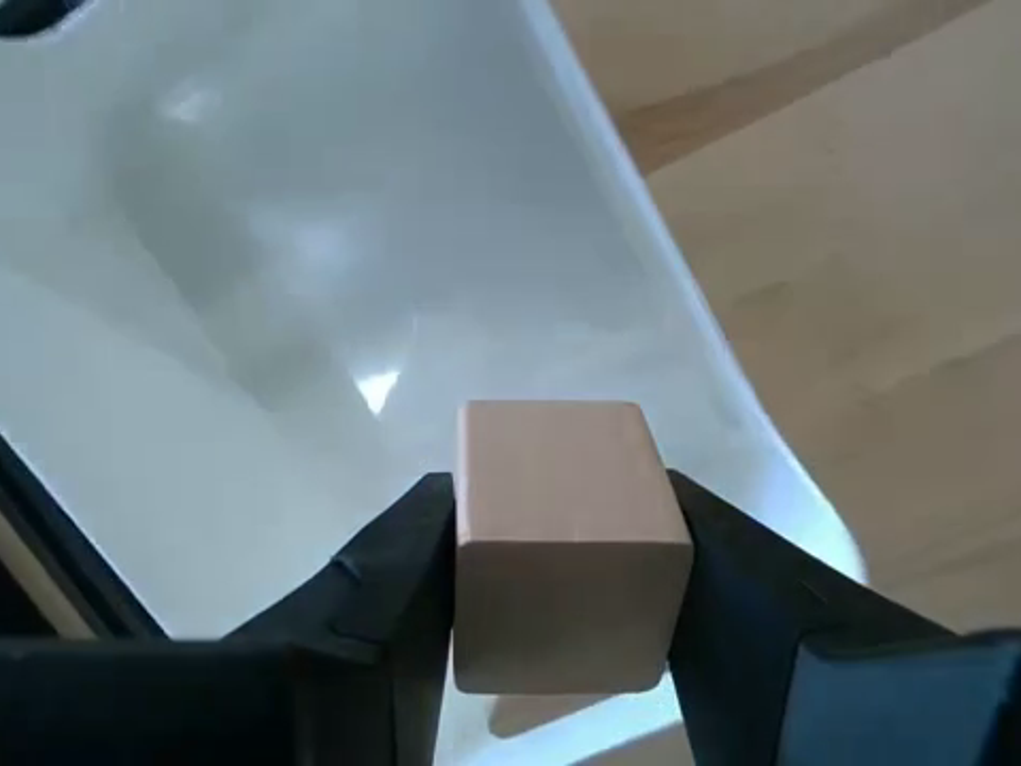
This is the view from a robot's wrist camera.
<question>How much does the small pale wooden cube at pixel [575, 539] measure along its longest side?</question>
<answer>about 4.2 centimeters</answer>
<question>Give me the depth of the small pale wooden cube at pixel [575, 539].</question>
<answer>about 8.2 centimeters</answer>
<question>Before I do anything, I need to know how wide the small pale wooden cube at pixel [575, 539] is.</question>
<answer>about 2.8 centimeters</answer>
